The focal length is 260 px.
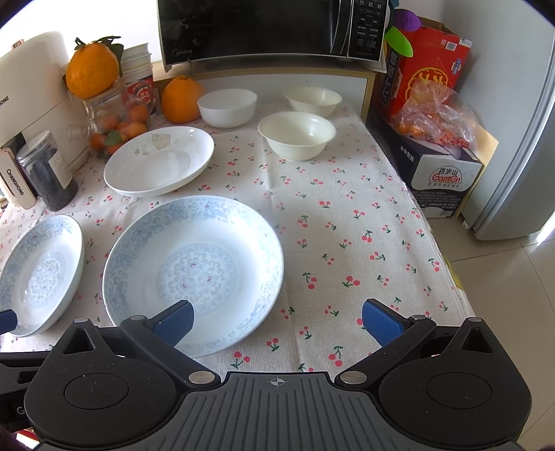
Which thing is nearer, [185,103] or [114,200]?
[114,200]

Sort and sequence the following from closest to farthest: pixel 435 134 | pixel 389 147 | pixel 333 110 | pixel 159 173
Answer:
1. pixel 159 173
2. pixel 333 110
3. pixel 435 134
4. pixel 389 147

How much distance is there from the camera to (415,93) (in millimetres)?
578

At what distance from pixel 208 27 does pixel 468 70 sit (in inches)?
30.01

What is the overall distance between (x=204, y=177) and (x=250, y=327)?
0.239 meters

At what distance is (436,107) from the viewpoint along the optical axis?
0.532m

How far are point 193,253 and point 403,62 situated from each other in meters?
0.701

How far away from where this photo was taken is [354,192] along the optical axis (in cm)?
33.4

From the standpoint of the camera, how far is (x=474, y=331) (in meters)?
0.068

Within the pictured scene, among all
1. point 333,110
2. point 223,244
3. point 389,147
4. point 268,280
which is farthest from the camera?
point 389,147

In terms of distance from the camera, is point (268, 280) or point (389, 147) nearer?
point (268, 280)

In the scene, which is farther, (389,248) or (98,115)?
(98,115)

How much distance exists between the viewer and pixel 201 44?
38.1cm

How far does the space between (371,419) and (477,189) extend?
875 mm

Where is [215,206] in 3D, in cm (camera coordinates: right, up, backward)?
(-7.0, 3.6, -28.3)

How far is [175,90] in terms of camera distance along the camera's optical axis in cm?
40.6

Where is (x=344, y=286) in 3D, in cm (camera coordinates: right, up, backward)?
(6.5, -4.7, -24.9)

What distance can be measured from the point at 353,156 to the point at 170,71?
46.3 cm

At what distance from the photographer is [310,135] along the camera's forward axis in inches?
15.82

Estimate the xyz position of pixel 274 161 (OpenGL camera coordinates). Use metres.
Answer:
(-0.006, 0.116, -0.379)

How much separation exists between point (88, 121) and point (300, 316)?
457mm

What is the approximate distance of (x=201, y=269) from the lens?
251 mm

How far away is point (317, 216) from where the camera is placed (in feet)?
1.011
